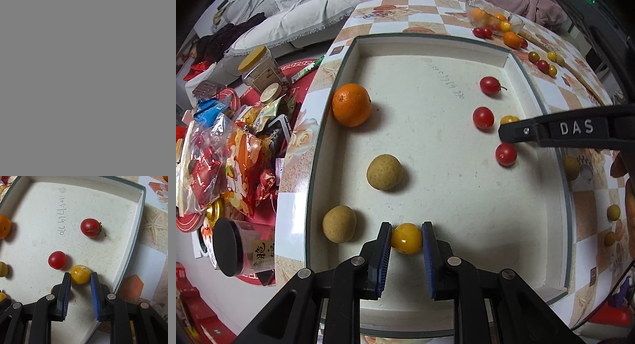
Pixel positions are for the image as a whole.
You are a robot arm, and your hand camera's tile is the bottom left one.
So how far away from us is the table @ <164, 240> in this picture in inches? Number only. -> 4.7
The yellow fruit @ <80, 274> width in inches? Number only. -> 0.8
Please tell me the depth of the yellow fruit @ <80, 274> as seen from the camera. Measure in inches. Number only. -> 4.5
